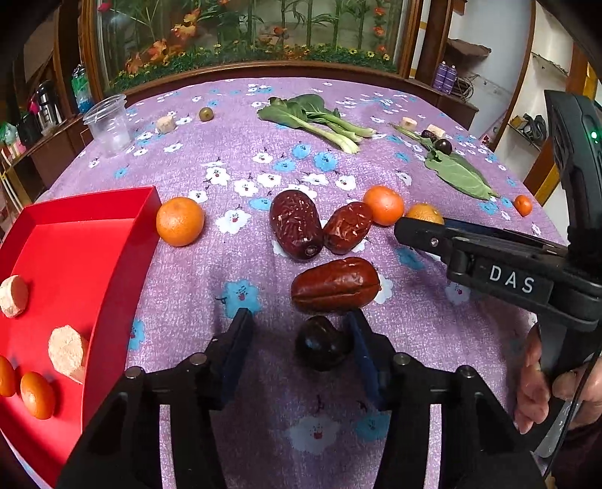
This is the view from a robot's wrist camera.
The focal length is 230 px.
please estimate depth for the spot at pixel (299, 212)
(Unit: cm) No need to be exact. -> Approximately 14 cm.
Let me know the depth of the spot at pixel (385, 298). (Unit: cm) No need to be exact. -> Approximately 14 cm.
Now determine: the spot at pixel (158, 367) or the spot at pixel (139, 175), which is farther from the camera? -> The spot at pixel (139, 175).
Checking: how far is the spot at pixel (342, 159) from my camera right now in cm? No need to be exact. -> Approximately 20 cm.
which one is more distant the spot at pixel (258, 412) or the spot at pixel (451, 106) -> The spot at pixel (451, 106).
